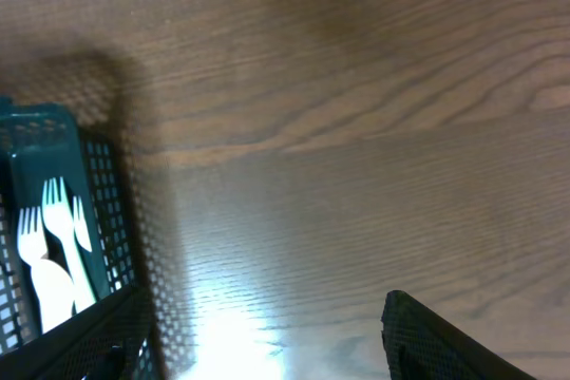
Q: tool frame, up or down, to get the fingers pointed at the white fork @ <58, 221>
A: The gripper should go down.
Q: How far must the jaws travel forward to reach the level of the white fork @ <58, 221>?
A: Looks like 193 millimeters.
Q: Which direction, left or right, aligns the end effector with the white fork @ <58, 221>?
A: From what I can see, left.
